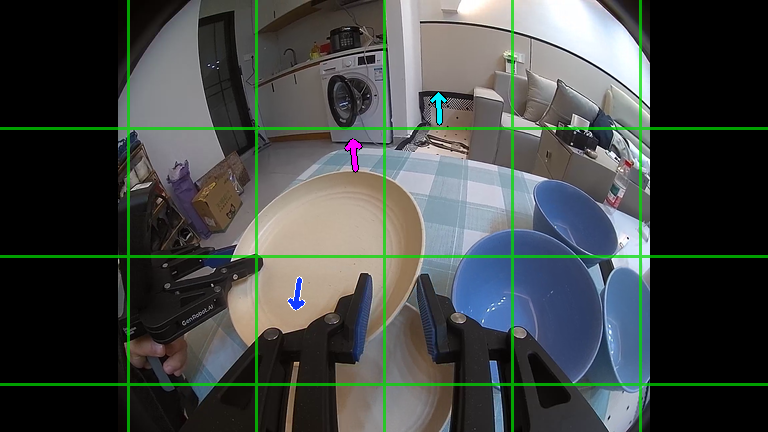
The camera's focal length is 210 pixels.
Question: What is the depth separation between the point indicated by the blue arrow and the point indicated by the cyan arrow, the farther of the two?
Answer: 1.471 m

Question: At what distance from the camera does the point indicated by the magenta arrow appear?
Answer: 1.718 m

